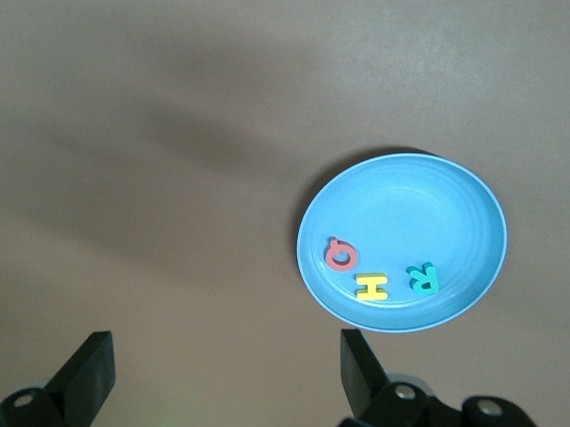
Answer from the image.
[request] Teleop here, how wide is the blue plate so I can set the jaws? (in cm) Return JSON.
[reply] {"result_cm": 19.5}
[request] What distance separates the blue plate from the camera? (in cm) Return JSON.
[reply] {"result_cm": 38.3}
